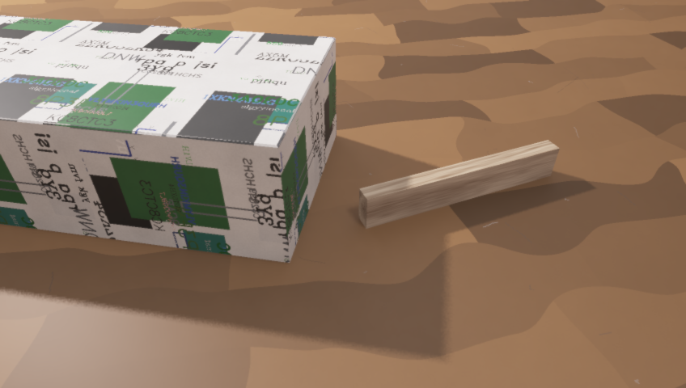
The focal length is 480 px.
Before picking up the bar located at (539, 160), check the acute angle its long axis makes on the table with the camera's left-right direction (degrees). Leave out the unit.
23
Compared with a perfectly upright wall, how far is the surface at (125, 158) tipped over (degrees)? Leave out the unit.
0
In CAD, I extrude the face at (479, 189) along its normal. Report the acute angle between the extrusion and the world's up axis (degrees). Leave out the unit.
90
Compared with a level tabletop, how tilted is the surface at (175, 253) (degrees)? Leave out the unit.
0
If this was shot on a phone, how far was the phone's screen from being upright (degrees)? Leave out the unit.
38
